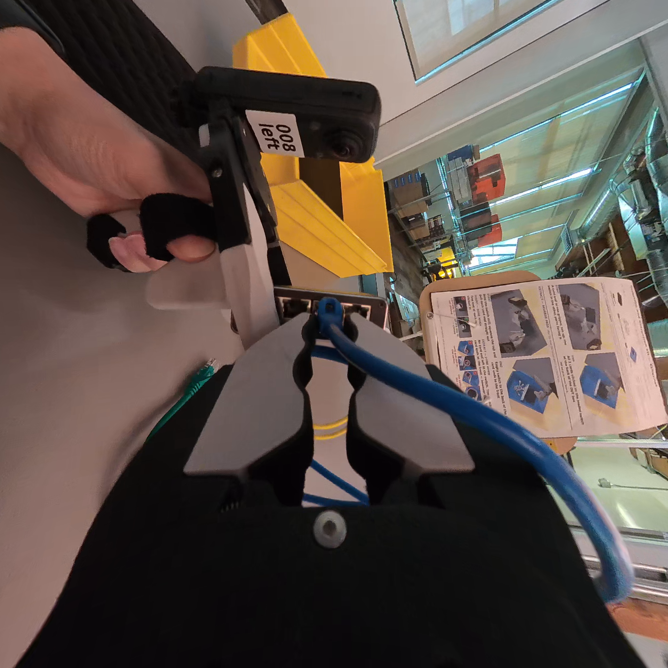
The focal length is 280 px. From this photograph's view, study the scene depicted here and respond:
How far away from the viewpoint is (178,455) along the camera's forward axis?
67 millimetres

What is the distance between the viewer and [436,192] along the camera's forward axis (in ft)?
12.619

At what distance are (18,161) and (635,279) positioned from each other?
21.453 ft

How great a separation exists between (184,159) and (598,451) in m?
7.100

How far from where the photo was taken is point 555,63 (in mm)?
2397

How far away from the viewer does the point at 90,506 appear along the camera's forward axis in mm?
177

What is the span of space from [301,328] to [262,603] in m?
0.084

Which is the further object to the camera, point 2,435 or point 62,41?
point 62,41

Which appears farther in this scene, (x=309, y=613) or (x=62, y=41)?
(x=62, y=41)

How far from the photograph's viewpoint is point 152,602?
4.2cm

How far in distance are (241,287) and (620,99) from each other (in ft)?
17.355

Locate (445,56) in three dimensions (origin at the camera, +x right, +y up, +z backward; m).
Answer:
(1.038, 2.586, -2.609)

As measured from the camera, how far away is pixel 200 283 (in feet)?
0.440

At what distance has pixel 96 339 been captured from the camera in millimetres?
194

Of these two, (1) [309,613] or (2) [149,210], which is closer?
(1) [309,613]

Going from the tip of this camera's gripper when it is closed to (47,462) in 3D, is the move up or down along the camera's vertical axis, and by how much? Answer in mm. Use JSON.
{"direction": "down", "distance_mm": 82}

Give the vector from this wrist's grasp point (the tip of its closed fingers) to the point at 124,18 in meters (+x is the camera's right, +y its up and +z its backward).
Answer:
(-0.169, 0.250, -0.083)

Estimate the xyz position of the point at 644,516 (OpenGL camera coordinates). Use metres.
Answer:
(3.486, -2.055, -3.150)

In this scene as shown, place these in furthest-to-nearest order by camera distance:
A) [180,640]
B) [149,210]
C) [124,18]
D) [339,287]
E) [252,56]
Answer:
1. [339,287]
2. [252,56]
3. [124,18]
4. [149,210]
5. [180,640]

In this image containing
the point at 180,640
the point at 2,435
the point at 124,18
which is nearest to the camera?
the point at 180,640

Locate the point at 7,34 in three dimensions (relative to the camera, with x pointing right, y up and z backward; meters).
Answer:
(-0.159, 0.146, -0.137)

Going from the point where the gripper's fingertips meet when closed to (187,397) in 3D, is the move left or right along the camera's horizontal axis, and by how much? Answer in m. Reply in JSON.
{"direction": "left", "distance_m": 0.122}

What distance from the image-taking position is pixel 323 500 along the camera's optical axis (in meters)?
0.356

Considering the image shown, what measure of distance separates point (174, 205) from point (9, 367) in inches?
5.38

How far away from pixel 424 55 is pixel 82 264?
3.609 meters

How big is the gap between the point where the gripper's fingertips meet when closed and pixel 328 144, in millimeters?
123

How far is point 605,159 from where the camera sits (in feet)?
13.178
